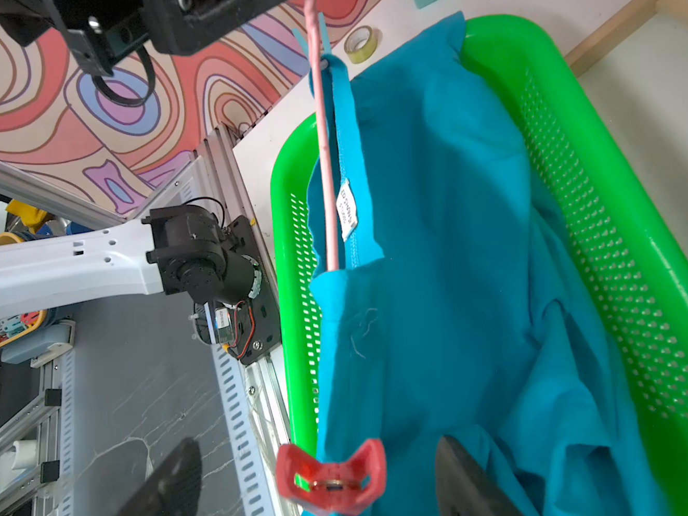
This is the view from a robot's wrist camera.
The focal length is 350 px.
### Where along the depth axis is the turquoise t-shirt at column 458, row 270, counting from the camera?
roughly 29.5 centimeters

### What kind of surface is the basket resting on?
The basket is resting on a white, table-like surface.

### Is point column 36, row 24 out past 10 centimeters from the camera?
yes

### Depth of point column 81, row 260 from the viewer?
roughly 31.6 centimeters

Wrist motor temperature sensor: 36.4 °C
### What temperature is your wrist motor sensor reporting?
My wrist motor temperature sensor is reporting 36.4 °C.

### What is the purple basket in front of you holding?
The basket is actually green, not purple, and it is holding blue-turquoise fabric.

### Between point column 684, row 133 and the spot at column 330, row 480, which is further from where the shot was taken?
point column 684, row 133

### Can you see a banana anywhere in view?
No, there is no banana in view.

